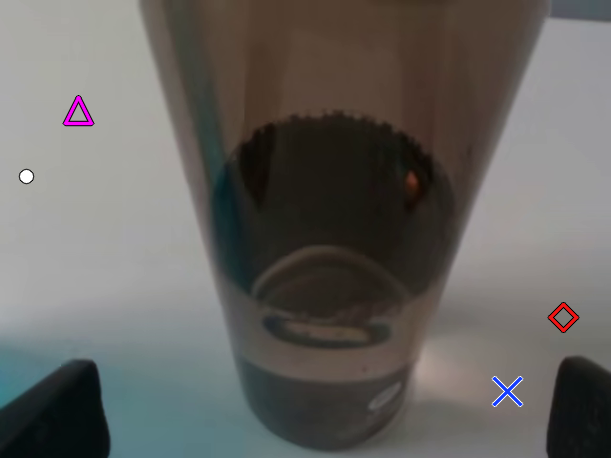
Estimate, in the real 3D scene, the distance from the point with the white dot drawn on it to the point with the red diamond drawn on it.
0.25 meters

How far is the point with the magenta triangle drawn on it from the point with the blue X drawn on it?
0.24 meters

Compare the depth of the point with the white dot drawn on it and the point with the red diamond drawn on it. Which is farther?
the point with the white dot drawn on it

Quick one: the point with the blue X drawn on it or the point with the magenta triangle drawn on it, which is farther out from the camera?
the point with the magenta triangle drawn on it

